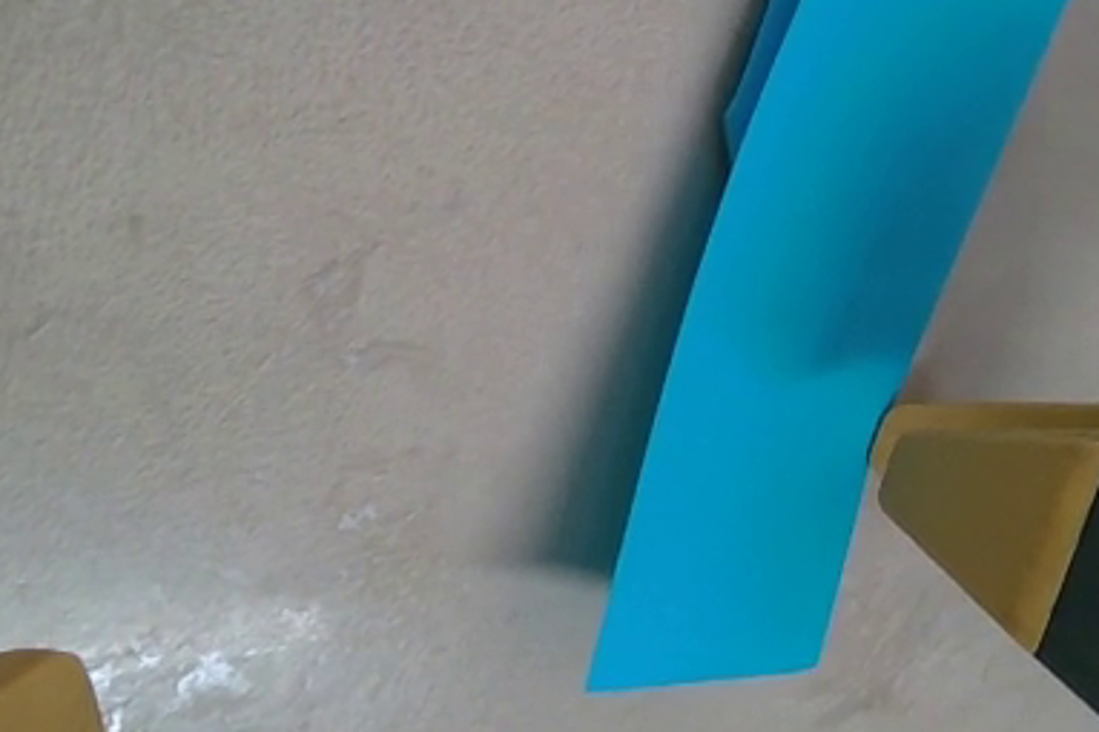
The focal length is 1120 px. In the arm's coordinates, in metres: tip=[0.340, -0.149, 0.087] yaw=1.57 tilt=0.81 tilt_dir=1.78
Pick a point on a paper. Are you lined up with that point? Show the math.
Paper: pixel (896, 144)
Where the gripper would land if lowered straight down: (233, 429)
Gap right in the image: about 0.139 m
Gap up in the image: about 0.019 m
Image right, in the arm's axes = (cos(yaw), sin(yaw)) = (cos(1.57), sin(1.57)) = (0.001, 1.000)
Image up, in the arm's axes = (-sin(yaw), cos(yaw)) = (-1.000, 0.001)
Move = gap right * image right + gap up * image up = 0.139 * (0.001, 1.000) + 0.019 * (-1.000, 0.001) = (-0.019, 0.139) m
New position = tip + move = (0.340, -0.149) + (-0.019, 0.139) = (0.321, -0.010) m
Distance to move = sqrt((-0.019)^2 + 0.139^2) = 0.140 m
Lined up (within 0.02 m)? 0.140 >= 0.02, so no
